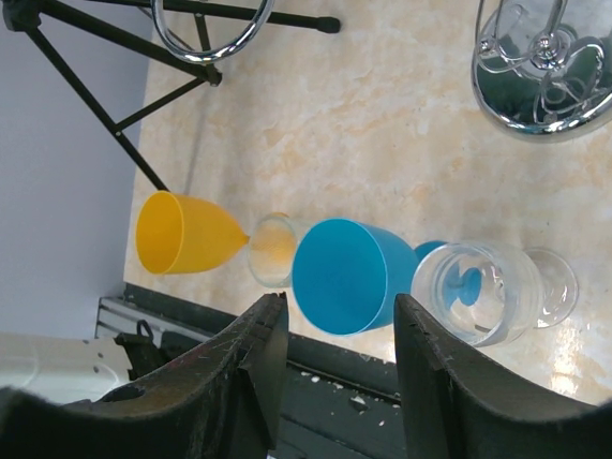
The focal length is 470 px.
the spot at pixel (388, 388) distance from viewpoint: 18.8 inches
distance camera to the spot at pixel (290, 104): 23.7 inches
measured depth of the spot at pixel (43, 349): 18.2 inches
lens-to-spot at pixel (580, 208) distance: 14.5 inches
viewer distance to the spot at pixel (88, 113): 32.2 inches
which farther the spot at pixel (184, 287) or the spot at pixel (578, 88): the spot at pixel (184, 287)
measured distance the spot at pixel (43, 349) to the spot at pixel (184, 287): 10.4 inches
